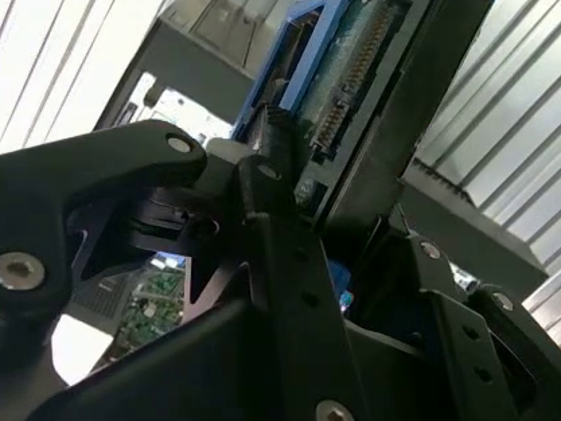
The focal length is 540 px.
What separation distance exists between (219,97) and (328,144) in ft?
0.79

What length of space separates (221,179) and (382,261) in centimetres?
4.3

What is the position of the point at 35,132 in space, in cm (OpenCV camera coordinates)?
(-26.0, -8.3, 56.3)

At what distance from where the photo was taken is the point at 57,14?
0.50 metres

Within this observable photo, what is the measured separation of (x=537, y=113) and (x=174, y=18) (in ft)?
1.26

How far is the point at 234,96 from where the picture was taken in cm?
35.6

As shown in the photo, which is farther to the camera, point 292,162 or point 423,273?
point 292,162

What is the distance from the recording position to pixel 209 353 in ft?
0.24

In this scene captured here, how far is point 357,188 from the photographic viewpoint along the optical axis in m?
0.12

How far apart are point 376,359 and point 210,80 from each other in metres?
0.29

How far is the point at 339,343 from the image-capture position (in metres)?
0.08

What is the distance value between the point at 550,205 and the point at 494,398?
0.58m

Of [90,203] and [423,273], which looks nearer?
[90,203]

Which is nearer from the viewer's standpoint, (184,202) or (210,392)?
(210,392)

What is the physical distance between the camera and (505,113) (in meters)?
0.54

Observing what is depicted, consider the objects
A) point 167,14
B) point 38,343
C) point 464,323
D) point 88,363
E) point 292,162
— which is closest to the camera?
point 38,343

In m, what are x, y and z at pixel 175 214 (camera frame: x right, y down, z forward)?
(-0.021, 0.001, 0.108)

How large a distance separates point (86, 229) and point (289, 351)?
4.5cm

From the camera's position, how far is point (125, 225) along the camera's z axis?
0.10 m

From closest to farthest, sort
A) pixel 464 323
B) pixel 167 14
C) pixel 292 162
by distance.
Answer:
pixel 464 323, pixel 292 162, pixel 167 14

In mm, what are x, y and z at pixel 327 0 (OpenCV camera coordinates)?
(15, -68, 171)

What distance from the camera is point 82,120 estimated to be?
1.817ft

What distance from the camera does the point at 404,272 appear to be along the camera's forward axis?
117 mm
